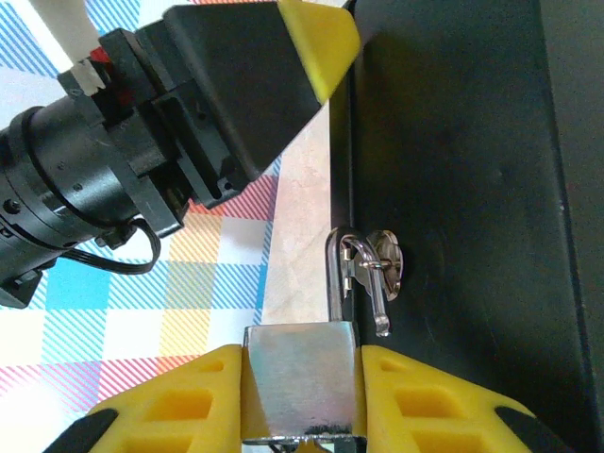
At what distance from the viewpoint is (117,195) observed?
5.71 inches

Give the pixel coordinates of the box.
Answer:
[453, 189]

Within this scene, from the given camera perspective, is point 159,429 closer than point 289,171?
Yes

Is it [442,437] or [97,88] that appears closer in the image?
[442,437]

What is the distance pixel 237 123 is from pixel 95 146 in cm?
5.3

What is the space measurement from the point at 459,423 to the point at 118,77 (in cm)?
13.4

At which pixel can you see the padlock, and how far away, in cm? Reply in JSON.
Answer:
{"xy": [300, 387], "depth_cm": 7.7}

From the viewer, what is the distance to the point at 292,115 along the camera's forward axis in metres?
0.129

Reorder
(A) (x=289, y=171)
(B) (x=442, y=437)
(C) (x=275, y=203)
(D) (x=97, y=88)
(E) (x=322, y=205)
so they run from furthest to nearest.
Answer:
(C) (x=275, y=203)
(A) (x=289, y=171)
(E) (x=322, y=205)
(D) (x=97, y=88)
(B) (x=442, y=437)

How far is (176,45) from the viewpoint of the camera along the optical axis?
0.117m

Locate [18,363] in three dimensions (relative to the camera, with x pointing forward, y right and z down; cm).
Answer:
(56.2, -42.7, 20.8)

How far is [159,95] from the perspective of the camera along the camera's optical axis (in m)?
0.126

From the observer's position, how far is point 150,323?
0.645 metres

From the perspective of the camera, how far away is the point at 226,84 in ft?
0.399

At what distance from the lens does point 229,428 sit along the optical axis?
61mm

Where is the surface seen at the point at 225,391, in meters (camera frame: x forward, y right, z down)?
(0.069, -0.014, 0.031)

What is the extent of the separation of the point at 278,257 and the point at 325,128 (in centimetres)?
22.4

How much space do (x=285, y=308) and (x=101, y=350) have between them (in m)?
0.320

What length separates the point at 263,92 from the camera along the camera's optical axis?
0.410 ft
